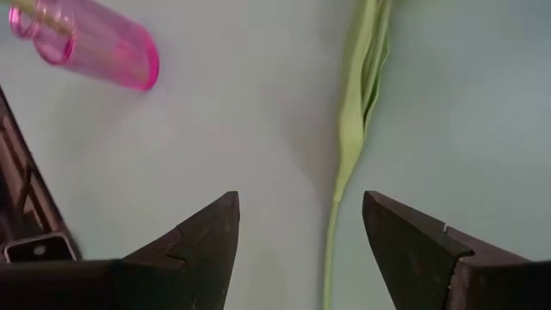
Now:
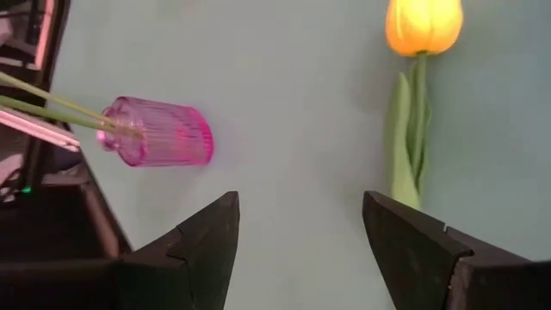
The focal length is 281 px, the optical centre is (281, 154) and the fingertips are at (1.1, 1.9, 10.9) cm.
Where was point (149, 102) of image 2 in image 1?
[88, 2]
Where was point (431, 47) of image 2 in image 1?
out of view
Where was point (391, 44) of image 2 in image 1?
out of view
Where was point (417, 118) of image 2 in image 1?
[374, 55]
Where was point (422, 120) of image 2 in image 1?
[379, 57]
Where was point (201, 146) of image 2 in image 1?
[143, 67]
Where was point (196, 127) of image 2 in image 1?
[141, 46]
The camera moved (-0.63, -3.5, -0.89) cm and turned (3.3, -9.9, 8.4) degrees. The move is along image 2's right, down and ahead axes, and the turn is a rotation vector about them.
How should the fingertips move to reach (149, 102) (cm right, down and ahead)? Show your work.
In image 1: (88, 2)
Lens distortion: small
Corrected for the turn = (88, 2) rotated by (-3.3, 9.9, -8.4) degrees = (140, 58)
Parallax in y = 58 - 102 = -44 px
Pixels from centre = 58 - 154 = -96 px
Depth = (focal length * move down - pixels from centre * move ahead) / parallax = (281 * (-3.5) - (-96) * (-0.89)) / (-44) = (-983.5 - 85.44) / (-44) = -1068.94 / (-44) = 24.3 cm
Right of the camera = (x - centre x) * depth / focal length = (149 - 281) * 24.3 / 281 = -11.4 cm
Down from the camera = (y - centre y) * depth / focal length = (102 - 154) * 24.3 / 281 = -4.5 cm
Offset = (right, down, depth) - fingertips = (-11.4, -4.5, 24.3) - (1.1, 1.9, 10.9) = (-12.5, -6.4, 13.4) cm
Between the fingers? no
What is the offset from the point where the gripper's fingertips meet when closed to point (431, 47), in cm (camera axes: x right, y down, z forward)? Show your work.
In image 1: out of view, so can't triangulate
Depth by eye: about 13.6 cm
Right of the camera = (x - centre x) * depth / focal length = (431 - 281) * 13.6 / 281 = 7.3 cm
Down from the camera = (y - centre y) * depth / focal length = (47 - 154) * 13.6 / 281 = -5.2 cm
Offset = (right, down, depth) - fingertips = (7.3, -5.2, 13.6) - (1.1, 1.9, 10.9) = (6.2, -7.1, 2.7) cm
Between the fingers? no
